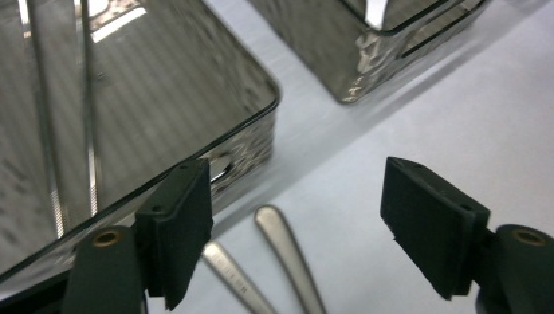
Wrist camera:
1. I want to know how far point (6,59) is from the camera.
0.225 meters or so.
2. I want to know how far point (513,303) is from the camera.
0.052 meters or so.
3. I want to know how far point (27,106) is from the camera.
0.212 meters or so.
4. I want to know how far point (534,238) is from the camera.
0.065 meters or so.
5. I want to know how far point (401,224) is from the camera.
0.091 meters or so.
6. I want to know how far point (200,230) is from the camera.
0.088 meters or so.
